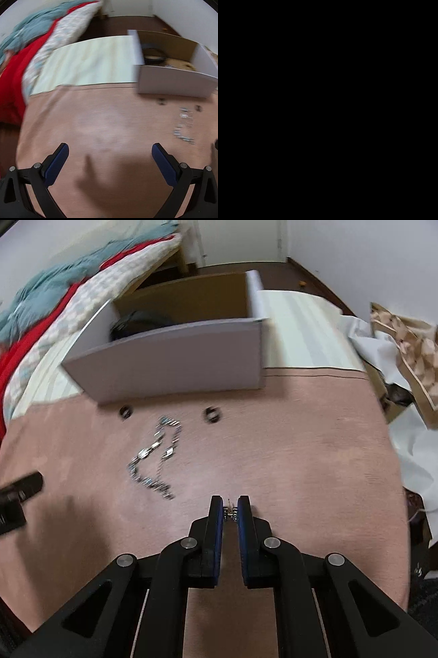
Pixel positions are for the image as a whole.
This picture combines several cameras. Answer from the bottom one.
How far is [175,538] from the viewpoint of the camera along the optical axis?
0.13m

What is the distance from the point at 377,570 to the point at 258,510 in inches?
4.02

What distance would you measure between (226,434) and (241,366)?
0.174 feet

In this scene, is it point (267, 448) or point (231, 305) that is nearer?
point (267, 448)

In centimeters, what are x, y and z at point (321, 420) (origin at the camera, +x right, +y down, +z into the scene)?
(8.1, -1.5, 15.0)

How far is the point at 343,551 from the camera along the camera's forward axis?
0.342 feet

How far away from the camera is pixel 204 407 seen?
17.1 cm

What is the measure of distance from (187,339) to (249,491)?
11.1 cm

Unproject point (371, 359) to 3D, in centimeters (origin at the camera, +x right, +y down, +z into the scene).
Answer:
(44.8, -24.6, 46.3)

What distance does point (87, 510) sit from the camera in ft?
0.47

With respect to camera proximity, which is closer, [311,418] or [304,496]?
[304,496]

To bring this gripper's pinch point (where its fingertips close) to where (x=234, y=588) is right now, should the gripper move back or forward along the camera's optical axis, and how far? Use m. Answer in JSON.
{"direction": "back", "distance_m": 0.021}

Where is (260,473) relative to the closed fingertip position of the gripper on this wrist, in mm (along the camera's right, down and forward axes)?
(21, -19, 12)

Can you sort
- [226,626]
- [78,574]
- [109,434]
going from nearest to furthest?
[226,626], [78,574], [109,434]

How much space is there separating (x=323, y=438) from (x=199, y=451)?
94mm

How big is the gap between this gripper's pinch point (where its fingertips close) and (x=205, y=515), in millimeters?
19

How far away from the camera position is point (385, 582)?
0.276 feet

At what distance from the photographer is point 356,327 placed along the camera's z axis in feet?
1.75

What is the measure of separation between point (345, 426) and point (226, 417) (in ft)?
0.32

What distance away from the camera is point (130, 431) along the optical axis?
0.17m

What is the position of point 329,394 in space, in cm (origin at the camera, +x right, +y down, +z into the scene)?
(9.6, -4.0, 16.0)

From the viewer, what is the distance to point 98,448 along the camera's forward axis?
6.69 inches

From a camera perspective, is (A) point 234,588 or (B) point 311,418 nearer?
(A) point 234,588

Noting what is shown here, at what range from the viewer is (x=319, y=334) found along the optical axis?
20.1 cm

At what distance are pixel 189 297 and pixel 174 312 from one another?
0.090ft

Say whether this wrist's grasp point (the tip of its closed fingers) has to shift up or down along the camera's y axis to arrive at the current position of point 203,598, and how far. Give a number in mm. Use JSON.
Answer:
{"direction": "down", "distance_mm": 59}

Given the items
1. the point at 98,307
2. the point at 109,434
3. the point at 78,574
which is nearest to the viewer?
the point at 78,574
